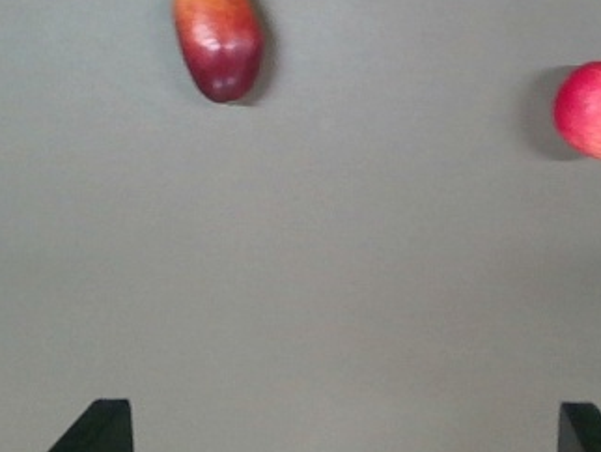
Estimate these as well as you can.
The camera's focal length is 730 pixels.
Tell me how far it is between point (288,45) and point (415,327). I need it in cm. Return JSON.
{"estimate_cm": 27.1}
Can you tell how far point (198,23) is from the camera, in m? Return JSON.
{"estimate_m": 0.574}
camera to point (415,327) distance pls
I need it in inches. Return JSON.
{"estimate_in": 25.4}
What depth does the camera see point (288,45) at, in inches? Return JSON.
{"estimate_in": 24.4}
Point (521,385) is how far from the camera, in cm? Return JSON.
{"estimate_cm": 63.5}
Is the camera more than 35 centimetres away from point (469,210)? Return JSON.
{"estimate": true}
